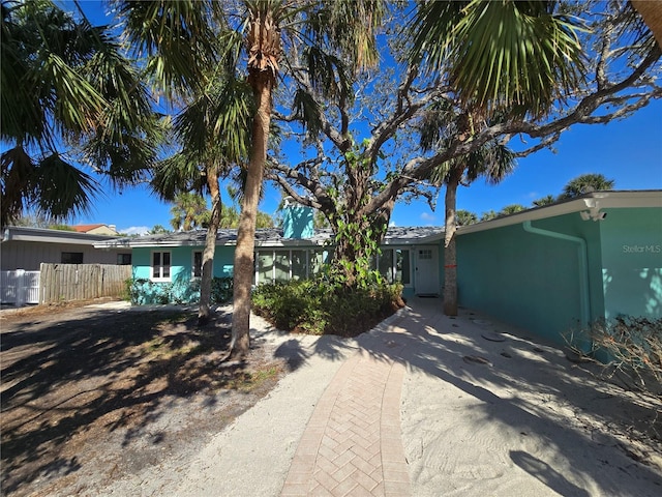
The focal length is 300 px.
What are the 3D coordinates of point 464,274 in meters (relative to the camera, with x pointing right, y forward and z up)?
(5.30, 11.81, -1.04)

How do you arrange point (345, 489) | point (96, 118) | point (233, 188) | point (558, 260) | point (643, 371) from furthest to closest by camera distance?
point (233, 188)
point (558, 260)
point (643, 371)
point (96, 118)
point (345, 489)

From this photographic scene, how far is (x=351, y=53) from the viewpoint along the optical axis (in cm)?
602

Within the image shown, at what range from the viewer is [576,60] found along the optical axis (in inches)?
110

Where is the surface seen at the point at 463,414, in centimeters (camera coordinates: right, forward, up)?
(165, 370, -206)

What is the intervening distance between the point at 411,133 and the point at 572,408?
38.5 feet

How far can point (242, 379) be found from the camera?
4941 millimetres

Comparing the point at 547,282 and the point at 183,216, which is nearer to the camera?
the point at 547,282

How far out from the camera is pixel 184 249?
13.8 m

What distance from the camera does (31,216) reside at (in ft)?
14.8

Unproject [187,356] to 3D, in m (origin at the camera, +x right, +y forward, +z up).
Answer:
(-2.93, 6.10, -2.21)

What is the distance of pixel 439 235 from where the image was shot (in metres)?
11.6

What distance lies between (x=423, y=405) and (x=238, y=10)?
781 centimetres

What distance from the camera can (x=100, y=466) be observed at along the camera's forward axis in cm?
290

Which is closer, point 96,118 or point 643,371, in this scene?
point 96,118

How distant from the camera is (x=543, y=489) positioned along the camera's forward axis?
2498 millimetres

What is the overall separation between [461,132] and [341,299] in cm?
540

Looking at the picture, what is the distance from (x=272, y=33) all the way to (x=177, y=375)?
620cm

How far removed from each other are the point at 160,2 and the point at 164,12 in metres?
0.13

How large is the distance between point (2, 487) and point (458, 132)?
9.88m

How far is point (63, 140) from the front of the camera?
13.6 ft

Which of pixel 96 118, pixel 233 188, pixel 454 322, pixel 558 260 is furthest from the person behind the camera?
pixel 233 188
